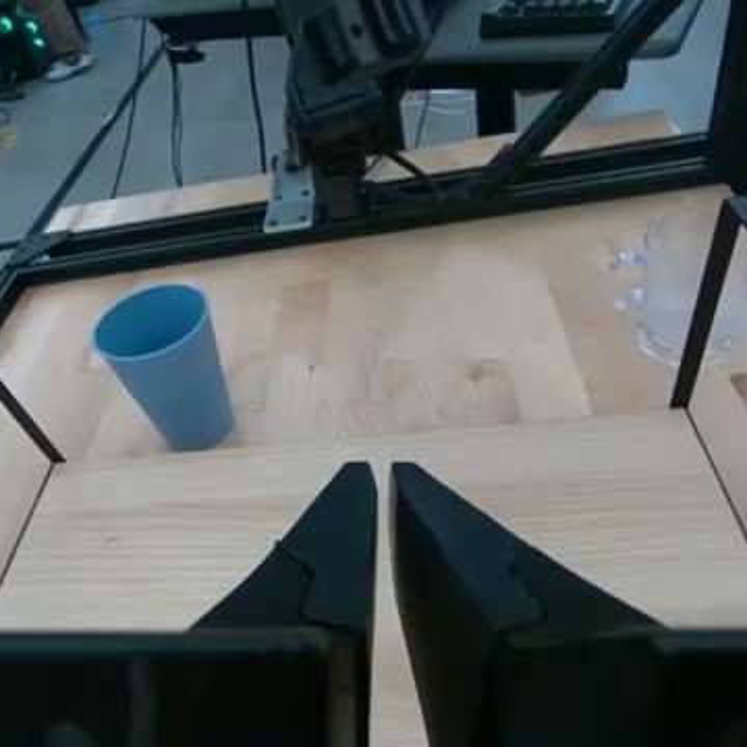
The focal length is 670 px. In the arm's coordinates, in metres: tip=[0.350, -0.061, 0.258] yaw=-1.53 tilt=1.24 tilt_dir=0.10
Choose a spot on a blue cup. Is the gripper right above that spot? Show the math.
Blue cup: at (156, 364)
Spot straight below the gripper: below the image
Gap right in the image: about -0.145 m
Gap up in the image: about 0.266 m
Image right, in the arm's axes = (cos(yaw), sin(yaw)) = (cos(-1.53), sin(-1.53)) = (0.041, -0.999)
Image up, in the arm's axes = (-sin(yaw), cos(yaw)) = (0.999, 0.041)
Move = gap right * image right + gap up * image up = -0.145 * (0.041, -0.999) + 0.266 * (0.999, 0.041) = (0.260, 0.156) m
Target = tip + move = (0.350, -0.061) + (0.260, 0.156) = (0.610, 0.095) m
Length of the move = sqrt(0.260^2 + 0.156^2) = 0.303 m
Lined up (within 0.02 m)? 0.303 >= 0.02, so no
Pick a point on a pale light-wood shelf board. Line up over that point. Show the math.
Pale light-wood shelf board: at (156, 528)
Spot straight below the gripper: below the image
Gap right in the image: about -0.147 m
Gap up in the image: about 0.180 m
Image right, in the arm's axes = (cos(yaw), sin(yaw)) = (cos(-1.53), sin(-1.53)) = (0.041, -0.999)
Image up, in the arm's axes = (-sin(yaw), cos(yaw)) = (0.999, 0.041)
Move = gap right * image right + gap up * image up = -0.147 * (0.041, -0.999) + 0.180 * (0.999, 0.041) = (0.174, 0.154) m
Target = tip + move = (0.350, -0.061) + (0.174, 0.154) = (0.524, 0.093) m
Length of the move = sqrt(0.174^2 + 0.154^2) = 0.232 m
Lined up already (within 0.02 m)? 0.232 >= 0.02, so no
